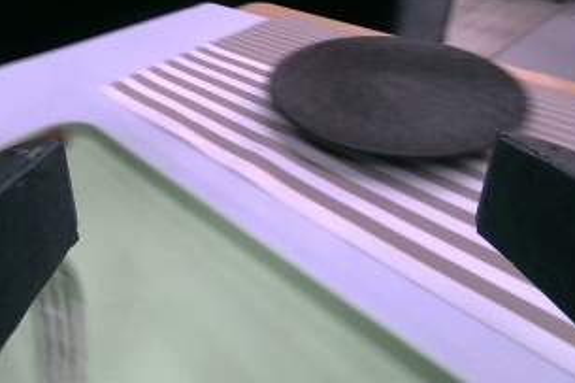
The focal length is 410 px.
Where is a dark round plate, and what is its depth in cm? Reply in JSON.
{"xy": [383, 95], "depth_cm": 35.7}
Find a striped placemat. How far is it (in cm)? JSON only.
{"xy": [398, 206], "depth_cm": 26.0}
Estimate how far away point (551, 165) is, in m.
0.074
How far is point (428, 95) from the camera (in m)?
0.351
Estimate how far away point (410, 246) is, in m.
0.235
